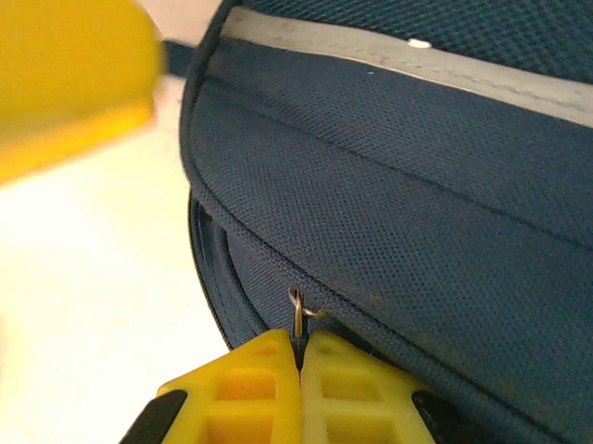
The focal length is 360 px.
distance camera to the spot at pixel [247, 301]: 12 cm
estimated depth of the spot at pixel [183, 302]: 23 cm
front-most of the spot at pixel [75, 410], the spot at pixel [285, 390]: The spot at pixel [285, 390]
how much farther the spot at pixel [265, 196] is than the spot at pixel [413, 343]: 2 cm
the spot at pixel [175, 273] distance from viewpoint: 24 cm
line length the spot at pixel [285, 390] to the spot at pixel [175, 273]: 19 cm
